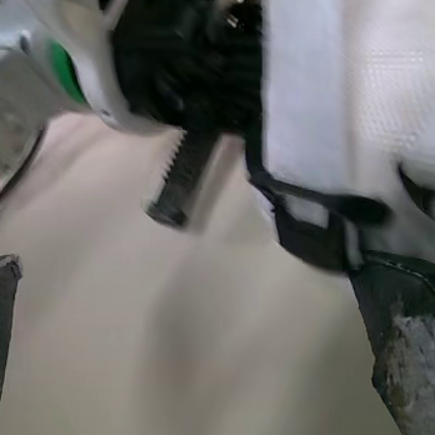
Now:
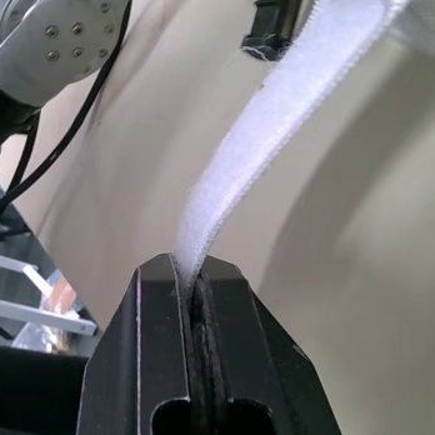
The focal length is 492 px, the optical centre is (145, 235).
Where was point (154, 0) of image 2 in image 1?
[70, 132]
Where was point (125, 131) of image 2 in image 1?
[24, 249]
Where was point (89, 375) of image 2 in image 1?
on the gripper
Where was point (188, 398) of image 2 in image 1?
on the gripper
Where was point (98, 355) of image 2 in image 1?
on the gripper
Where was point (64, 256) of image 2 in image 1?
out of view
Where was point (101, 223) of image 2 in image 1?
out of view
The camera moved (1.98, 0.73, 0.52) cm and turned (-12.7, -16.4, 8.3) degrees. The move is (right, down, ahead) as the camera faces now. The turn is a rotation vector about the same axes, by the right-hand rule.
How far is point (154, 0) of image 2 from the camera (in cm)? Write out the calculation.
Match in image 1: (70, 132)
Lens distortion: small
Without the rotation = (70, 132) rotated by (12.7, 16.4, -8.3) degrees = (188, 14)
Disparity in x = 188 - 154 = 34 px
Pixels from centre = 188 - 145 = 43 px
Depth = (focal length * move right - pixels from centre * move ahead) / disparity = (492 * 1.98 - 43 * 0.52) / 34 = (974.16 - 22.36) / 34 = 951.8 / 34 = 28.0 cm
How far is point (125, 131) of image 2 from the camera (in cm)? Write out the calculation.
Match in image 1: (24, 249)
Lens distortion: small
Without the rotation = (24, 249) rotated by (12.7, 16.4, -8.3) degrees = (162, 147)
Disparity in x = 162 - 125 = 37 px
Pixels from centre = 162 - 145 = 17 px
Depth = (focal length * move right - pixels from centre * move ahead) / disparity = (492 * 1.98 - 17 * 0.52) / 37 = (974.16 - 8.84) / 37 = 965.32 / 37 = 26.1 cm
